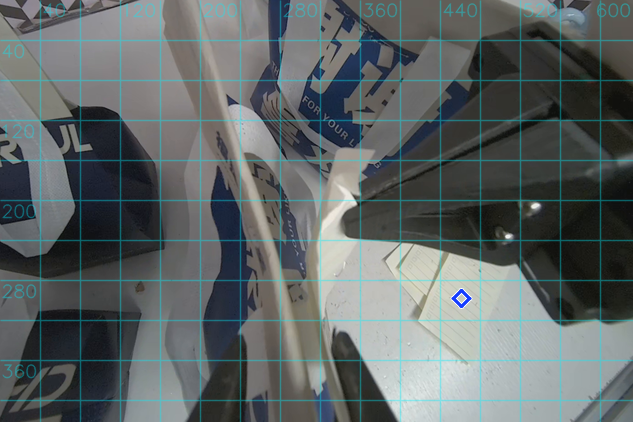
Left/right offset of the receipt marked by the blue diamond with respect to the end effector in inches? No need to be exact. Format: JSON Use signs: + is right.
{"right_in": 8}
